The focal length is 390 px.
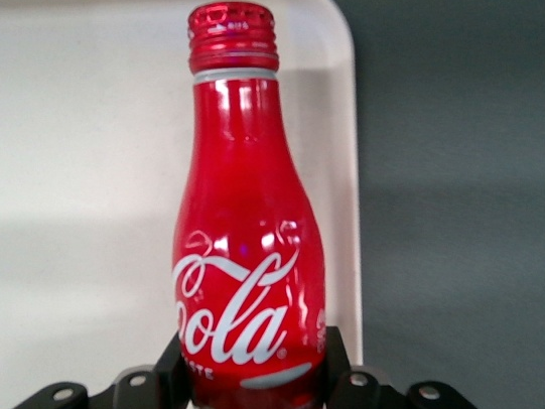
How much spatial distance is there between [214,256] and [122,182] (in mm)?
92

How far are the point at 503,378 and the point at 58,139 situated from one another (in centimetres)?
24.7

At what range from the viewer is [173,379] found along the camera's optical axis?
0.12 metres

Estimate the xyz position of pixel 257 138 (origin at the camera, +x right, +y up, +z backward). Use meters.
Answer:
(-0.004, 0.019, -0.113)

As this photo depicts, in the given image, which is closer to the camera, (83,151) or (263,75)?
(263,75)

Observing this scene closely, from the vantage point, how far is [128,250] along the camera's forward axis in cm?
18.4

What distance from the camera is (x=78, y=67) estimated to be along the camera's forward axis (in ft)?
0.58

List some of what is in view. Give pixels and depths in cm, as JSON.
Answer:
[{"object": "coke bottle", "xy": [246, 261], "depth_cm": 10.9}]

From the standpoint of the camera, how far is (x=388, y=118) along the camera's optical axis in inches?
7.13

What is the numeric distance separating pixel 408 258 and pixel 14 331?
0.636ft

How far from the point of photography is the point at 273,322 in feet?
0.37

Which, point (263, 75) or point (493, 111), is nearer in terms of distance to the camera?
point (263, 75)

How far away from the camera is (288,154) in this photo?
12.1 cm

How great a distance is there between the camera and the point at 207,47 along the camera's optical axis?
0.11 m

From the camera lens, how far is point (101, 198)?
0.597 feet

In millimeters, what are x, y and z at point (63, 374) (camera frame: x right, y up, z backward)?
(-102, -83, -188)

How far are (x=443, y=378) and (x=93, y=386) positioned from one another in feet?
0.57
